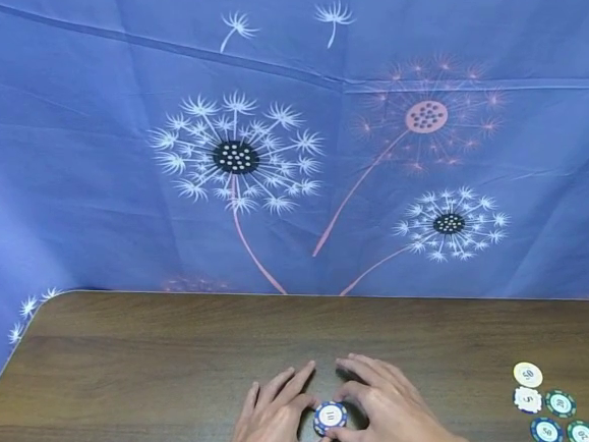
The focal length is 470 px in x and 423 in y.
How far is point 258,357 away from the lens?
2.169ft

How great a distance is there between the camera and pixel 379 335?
67.5 cm

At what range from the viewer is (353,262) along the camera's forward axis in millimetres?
668

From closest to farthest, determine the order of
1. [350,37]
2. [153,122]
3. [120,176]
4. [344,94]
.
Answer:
[350,37], [344,94], [153,122], [120,176]

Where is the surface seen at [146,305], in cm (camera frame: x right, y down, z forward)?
(-21.9, 14.2, 75.0)

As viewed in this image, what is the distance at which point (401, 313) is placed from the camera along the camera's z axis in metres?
0.70

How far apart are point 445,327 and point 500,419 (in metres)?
0.16

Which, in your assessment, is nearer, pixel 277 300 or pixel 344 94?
pixel 344 94

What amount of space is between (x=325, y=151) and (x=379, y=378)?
0.963 ft

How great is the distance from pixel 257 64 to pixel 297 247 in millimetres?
283

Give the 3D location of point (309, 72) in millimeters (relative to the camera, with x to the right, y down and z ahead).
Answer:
(15, -152, 449)

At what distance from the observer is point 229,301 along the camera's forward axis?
2.416 ft

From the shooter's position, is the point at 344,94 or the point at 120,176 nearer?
the point at 344,94

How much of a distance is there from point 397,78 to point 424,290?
391mm

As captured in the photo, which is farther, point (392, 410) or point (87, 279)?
point (87, 279)

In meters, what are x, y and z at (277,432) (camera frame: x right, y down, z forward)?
(-0.018, 0.251, 0.504)

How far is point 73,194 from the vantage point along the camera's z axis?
605mm

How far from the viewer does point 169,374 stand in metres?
0.65

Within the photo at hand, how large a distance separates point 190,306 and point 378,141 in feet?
1.36

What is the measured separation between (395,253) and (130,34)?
0.41 metres

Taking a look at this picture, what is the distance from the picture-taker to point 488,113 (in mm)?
459

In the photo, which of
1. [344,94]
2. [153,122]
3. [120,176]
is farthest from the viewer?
[120,176]

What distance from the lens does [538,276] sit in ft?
2.19
